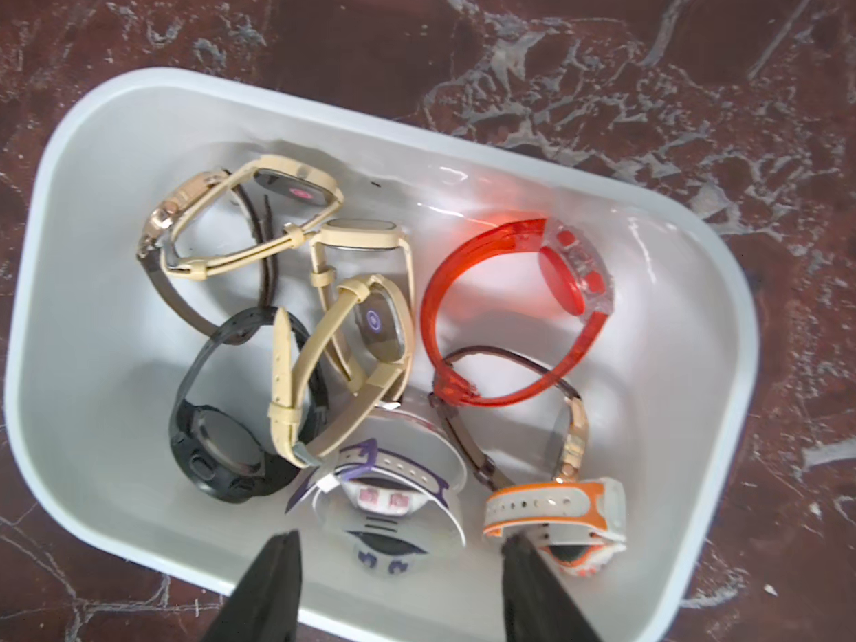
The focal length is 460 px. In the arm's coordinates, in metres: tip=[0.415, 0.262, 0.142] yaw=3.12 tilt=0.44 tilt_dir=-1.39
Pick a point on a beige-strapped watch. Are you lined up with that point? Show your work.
Beige-strapped watch: pixel (348, 234)
Where the gripper would land: (421, 400)
Gap right in the image ≈ -0.026 m
Gap up in the image ≈ 0.068 m
Image right, in the arm's axes = (cos(yaw), sin(yaw)) = (cos(3.12), sin(3.12)) = (-1.000, 0.022)
Image up, in the arm's axes = (-sin(yaw), cos(yaw)) = (-0.022, -1.000)
Move = gap right · image right + gap up · image up = -0.026 · (-1.000, 0.022) + 0.068 · (-0.022, -1.000) = (0.025, -0.069) m
New position = tip + move = (0.415, 0.262) + (0.025, -0.069) = (0.440, 0.193) m
Length of the move = √(0.025² + (-0.069)²) = 0.073 m
Lined up (within 0.02 m)? 0.073 ≥ 0.02, so no
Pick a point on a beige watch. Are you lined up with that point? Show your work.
Beige watch: pixel (367, 293)
Where the gripper would land: (421, 400)
Gap right in the image ≈ -0.021 m
Gap up in the image ≈ 0.047 m
Image right, in the arm's axes = (cos(yaw), sin(yaw)) = (cos(3.12), sin(3.12)) = (-1.000, 0.022)
Image up, in the arm's axes = (-sin(yaw), cos(yaw)) = (-0.022, -1.000)
Move = gap right · image right + gap up · image up = -0.021 · (-1.000, 0.022) + 0.047 · (-0.022, -1.000) = (0.020, -0.047) m
New position = tip + move = (0.415, 0.262) + (0.020, -0.047) = (0.435, 0.215) m
Length of the move = √(0.020² + (-0.047)²) = 0.051 m
Lined up (within 0.02 m)? 0.051 ≥ 0.02, so no
